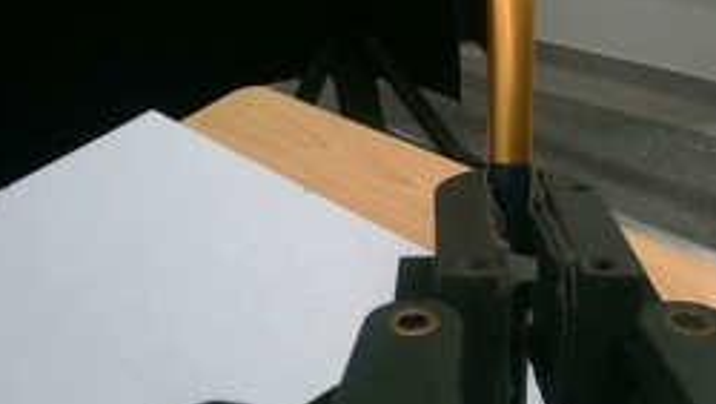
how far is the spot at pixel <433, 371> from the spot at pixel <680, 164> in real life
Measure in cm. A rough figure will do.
About 148 cm apart.
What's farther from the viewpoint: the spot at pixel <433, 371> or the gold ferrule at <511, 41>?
The gold ferrule at <511, 41> is further away.
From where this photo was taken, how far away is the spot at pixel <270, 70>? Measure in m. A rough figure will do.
That's 1.35 m.
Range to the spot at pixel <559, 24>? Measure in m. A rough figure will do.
Close to 1.67 m.
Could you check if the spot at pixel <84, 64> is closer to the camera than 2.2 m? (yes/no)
Yes.
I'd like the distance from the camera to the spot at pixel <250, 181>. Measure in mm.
Somewhere near 452 mm.
